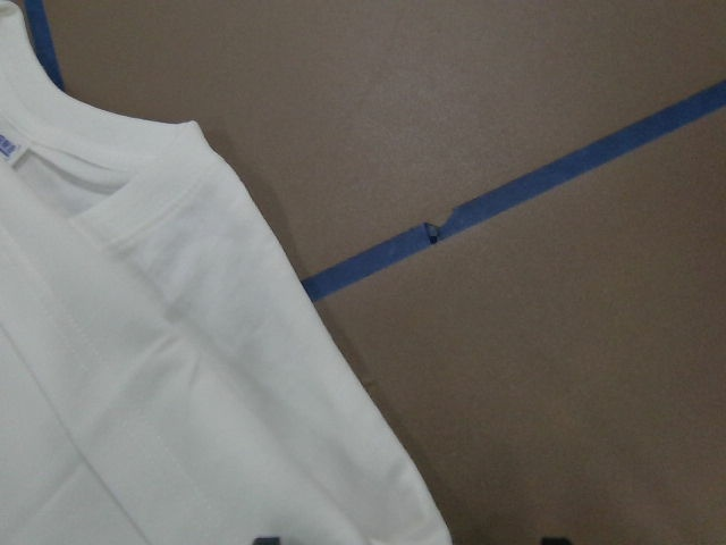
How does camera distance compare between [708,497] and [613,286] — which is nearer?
[708,497]

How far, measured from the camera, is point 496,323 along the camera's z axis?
0.592ft

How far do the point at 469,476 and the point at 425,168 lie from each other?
0.378 ft

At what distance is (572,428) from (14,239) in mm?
234

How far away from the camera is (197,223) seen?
214mm

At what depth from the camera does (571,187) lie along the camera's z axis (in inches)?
7.77

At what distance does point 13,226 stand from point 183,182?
0.261 ft

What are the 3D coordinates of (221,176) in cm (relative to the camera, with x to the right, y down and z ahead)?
(-6.0, -4.0, 22.1)

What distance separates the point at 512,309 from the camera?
7.15 inches

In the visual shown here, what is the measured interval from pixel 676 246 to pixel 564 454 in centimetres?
8.4

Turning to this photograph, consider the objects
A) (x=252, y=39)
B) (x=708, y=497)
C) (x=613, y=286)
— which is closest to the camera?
(x=708, y=497)

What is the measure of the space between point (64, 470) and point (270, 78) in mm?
179

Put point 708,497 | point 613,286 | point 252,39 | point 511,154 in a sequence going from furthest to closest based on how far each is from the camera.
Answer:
point 252,39 > point 511,154 > point 613,286 > point 708,497

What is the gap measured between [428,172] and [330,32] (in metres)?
0.090

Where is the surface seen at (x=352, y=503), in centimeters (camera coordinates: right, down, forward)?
(-0.4, 7.4, 16.7)

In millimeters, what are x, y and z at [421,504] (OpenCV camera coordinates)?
(18, 72, 162)

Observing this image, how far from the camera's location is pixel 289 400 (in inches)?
7.17

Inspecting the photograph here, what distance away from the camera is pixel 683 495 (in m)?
0.156

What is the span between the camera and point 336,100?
230mm

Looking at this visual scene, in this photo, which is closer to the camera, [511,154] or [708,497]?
[708,497]

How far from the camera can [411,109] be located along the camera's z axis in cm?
22.2

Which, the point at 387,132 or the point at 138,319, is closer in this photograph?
the point at 138,319

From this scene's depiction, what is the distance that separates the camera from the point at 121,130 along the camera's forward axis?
242mm
